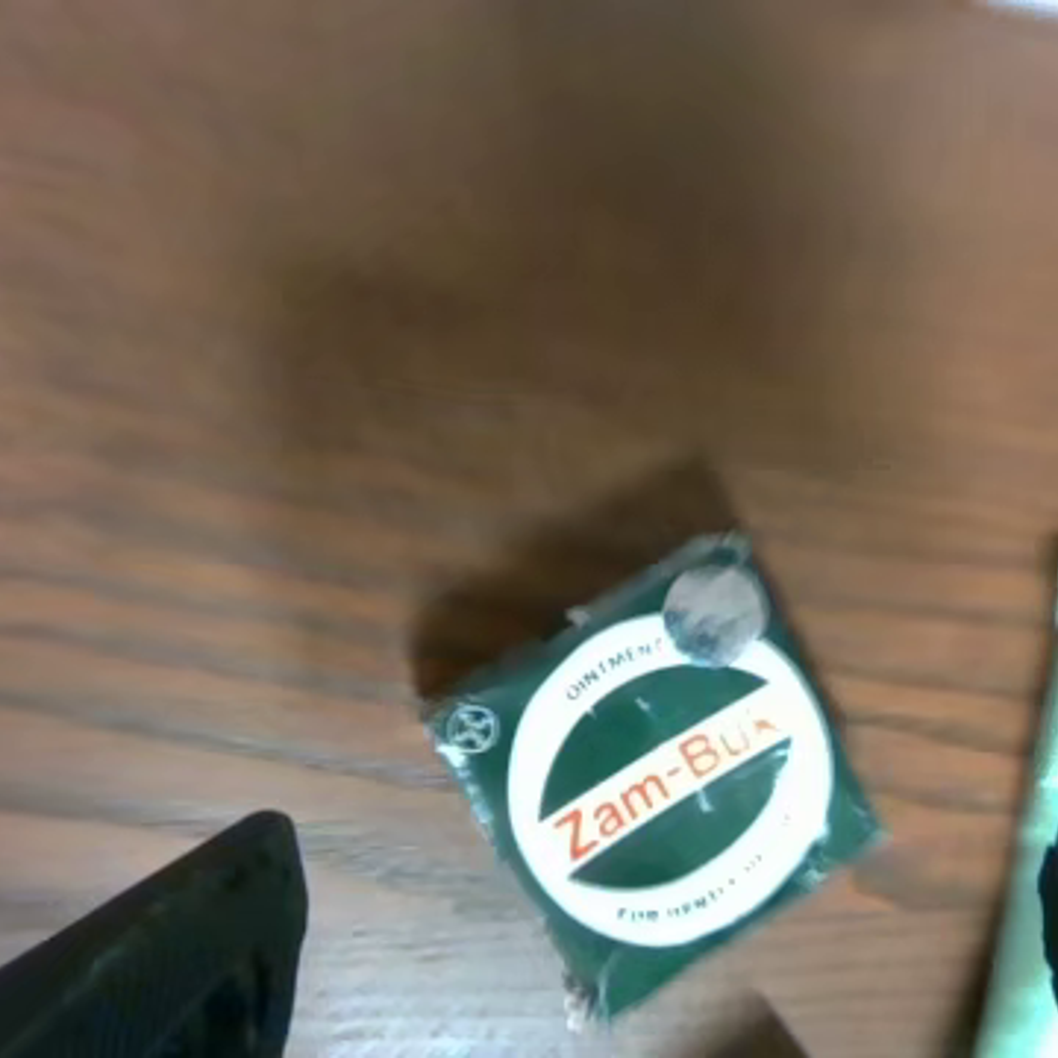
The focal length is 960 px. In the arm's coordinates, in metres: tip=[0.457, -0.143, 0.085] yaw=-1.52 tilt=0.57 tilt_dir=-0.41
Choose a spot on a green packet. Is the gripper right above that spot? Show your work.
Green packet: pixel (636, 745)
Spot straight below the gripper: (549, 754)
Error right in the picture ≈ 0.014 m
Error up in the picture ≈ 0.001 m
Picture right, in the arm's axes = (cos(yaw), sin(yaw)) = (cos(-1.52), sin(-1.52)) = (0.051, -0.999)
Picture up, in the arm's axes = (-sin(yaw), cos(yaw)) = (0.999, 0.051)
Move = error right × picture right + error up × picture up = 0.014 × (0.051, -0.999) + 0.001 × (0.999, 0.051) = (0.002, -0.014) m
Target = tip + move = (0.457, -0.143) + (0.002, -0.014) = (0.459, -0.157) m
Distance to move = √(0.002² + (-0.014)²) = 0.014 m
Lined up (within 0.02 m)? 0.014 < 0.02, so yes
